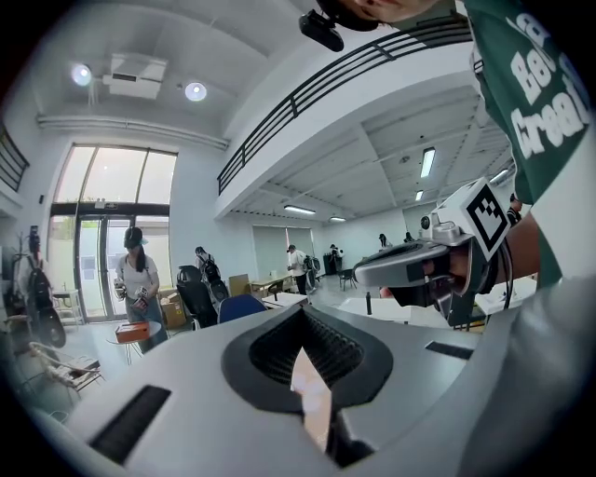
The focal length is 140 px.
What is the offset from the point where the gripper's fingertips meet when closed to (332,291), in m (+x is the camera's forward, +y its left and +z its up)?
(3.908, -1.001, -1.580)

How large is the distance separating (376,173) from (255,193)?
8.536 ft

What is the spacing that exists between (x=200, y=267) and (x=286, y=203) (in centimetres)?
249.1

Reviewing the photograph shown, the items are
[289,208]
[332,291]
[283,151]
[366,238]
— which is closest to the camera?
[283,151]

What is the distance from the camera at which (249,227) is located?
4101 millimetres

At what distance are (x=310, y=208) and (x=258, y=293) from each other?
2.831 m

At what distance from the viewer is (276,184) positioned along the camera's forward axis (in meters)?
2.685

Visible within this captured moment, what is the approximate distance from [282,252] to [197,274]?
3950 mm

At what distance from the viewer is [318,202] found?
3.839 meters

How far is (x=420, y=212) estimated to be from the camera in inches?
166.45

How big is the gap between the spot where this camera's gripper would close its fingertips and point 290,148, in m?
1.788

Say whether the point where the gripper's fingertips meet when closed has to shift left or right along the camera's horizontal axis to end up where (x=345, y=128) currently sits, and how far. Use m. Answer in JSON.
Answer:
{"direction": "right", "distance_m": 0.467}

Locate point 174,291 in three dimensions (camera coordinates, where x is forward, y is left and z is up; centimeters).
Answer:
(215.7, 249.3, -108.3)

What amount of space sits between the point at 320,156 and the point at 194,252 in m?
3.416

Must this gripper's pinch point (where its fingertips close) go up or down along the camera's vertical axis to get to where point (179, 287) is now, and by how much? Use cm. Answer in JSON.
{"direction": "down", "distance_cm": 41.3}

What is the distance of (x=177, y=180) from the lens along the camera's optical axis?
9.119ft

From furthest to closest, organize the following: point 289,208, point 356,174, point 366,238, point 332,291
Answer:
point 366,238, point 332,291, point 289,208, point 356,174

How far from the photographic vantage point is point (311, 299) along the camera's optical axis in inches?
140.48

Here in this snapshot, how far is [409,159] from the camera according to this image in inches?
82.30

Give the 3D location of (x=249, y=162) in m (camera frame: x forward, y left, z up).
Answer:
(2.164, 0.860, 1.277)

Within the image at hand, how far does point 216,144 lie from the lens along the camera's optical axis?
3380 millimetres

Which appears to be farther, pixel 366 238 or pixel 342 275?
pixel 366 238

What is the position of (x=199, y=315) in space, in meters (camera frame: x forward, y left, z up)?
(0.995, 0.882, -0.695)

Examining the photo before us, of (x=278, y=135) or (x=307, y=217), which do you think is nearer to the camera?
(x=278, y=135)

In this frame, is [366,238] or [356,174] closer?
[356,174]

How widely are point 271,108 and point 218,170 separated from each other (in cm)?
241.1

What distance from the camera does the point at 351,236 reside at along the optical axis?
17.572 ft
